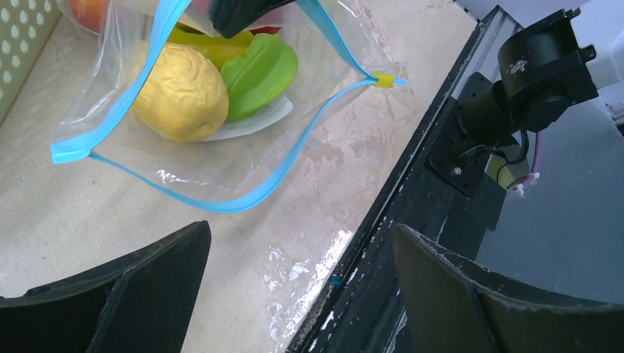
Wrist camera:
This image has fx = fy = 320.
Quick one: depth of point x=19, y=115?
25 centimeters.
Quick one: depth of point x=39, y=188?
24 centimeters.
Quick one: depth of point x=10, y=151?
24 centimeters.
